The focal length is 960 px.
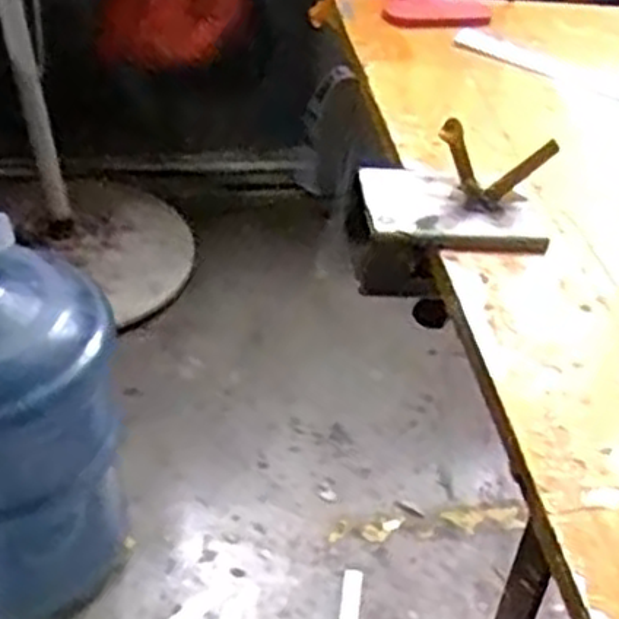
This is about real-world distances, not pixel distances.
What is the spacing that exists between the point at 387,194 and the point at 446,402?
0.916 meters

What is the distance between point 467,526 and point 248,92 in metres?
0.861

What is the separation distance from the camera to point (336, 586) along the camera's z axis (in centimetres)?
111.1

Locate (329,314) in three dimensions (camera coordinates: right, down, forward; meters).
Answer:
(0.031, 0.008, 1.461)

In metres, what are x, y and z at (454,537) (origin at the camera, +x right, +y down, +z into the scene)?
(0.179, 0.282, 1.173)

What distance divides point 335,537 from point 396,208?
0.808m

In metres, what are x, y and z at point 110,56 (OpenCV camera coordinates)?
(-0.306, -0.391, 1.501)

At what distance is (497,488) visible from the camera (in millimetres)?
1231

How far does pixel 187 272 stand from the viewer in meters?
1.509

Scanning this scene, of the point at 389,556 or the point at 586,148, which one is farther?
the point at 389,556

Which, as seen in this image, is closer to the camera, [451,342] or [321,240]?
[451,342]

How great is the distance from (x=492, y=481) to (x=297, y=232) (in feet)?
1.897

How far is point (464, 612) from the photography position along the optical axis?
1.100m

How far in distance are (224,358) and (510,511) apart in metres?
0.451

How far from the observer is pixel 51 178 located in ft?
4.795

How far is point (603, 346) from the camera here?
0.377 m

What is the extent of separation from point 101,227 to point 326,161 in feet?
3.109

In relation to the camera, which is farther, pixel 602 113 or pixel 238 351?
pixel 238 351

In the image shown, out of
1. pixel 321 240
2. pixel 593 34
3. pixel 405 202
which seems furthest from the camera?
pixel 321 240

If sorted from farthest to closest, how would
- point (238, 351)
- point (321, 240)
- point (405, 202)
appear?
point (321, 240)
point (238, 351)
point (405, 202)

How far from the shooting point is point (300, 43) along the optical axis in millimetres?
1634

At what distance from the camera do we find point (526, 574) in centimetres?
47.3

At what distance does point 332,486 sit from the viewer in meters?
1.214
